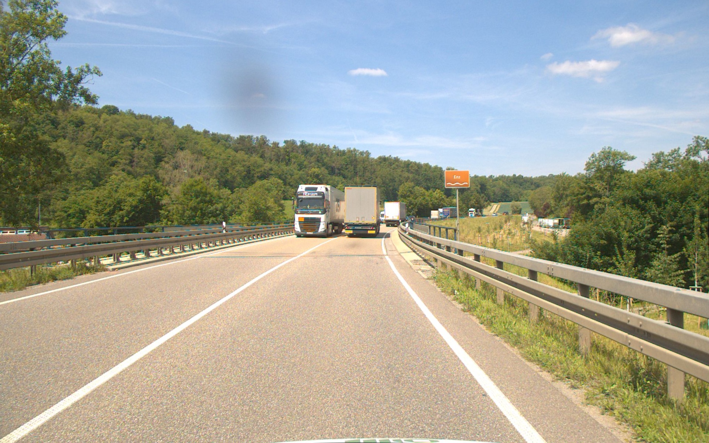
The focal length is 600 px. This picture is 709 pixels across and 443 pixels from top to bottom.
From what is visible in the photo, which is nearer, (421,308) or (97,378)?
(97,378)

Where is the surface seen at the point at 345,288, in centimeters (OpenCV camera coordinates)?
(-33, 145, 1288)

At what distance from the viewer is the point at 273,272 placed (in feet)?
53.8

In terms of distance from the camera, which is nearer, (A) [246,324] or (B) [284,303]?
(A) [246,324]

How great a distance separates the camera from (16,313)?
923cm

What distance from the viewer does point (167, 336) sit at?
7.59 m

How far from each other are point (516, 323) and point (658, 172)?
46495 millimetres

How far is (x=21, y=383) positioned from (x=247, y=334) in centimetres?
286

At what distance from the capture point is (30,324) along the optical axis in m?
8.26

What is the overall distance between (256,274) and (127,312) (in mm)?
6347

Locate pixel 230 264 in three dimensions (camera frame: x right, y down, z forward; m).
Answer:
(-4.20, 1.43, 19.29)

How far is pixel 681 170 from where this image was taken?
162 feet

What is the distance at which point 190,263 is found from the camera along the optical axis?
763 inches

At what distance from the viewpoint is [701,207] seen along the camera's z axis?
46.1m

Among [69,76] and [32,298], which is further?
[69,76]

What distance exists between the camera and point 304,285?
44.3 feet

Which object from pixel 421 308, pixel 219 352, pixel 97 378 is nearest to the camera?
pixel 97 378

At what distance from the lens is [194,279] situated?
574 inches

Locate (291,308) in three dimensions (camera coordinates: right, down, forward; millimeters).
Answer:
(-1155, 1433, 9964)

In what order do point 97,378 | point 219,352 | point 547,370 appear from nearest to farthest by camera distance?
1. point 97,378
2. point 547,370
3. point 219,352

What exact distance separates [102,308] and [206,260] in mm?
11418

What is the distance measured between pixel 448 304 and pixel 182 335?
5.02 metres

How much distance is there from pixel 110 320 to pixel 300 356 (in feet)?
11.6
